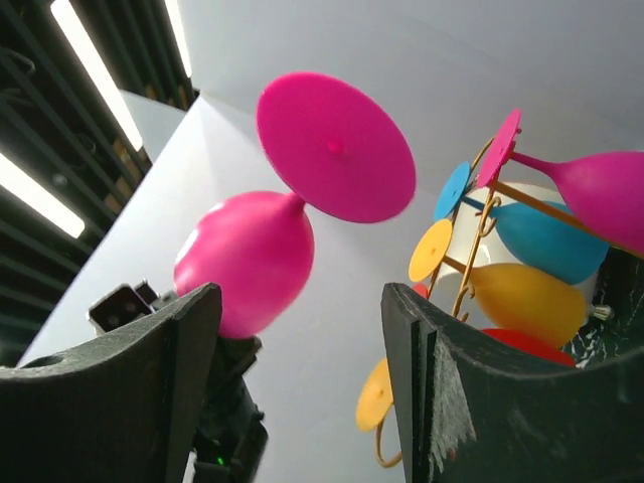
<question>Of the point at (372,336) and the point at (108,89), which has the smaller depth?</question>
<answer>The point at (372,336).</answer>
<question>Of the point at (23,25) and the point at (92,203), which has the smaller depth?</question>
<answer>The point at (23,25).</answer>
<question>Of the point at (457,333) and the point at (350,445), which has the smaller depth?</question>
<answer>The point at (457,333).</answer>
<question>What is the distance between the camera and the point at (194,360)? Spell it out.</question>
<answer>Eleven centimetres.</answer>
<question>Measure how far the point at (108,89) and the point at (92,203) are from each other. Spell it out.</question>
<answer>Eighty centimetres.</answer>
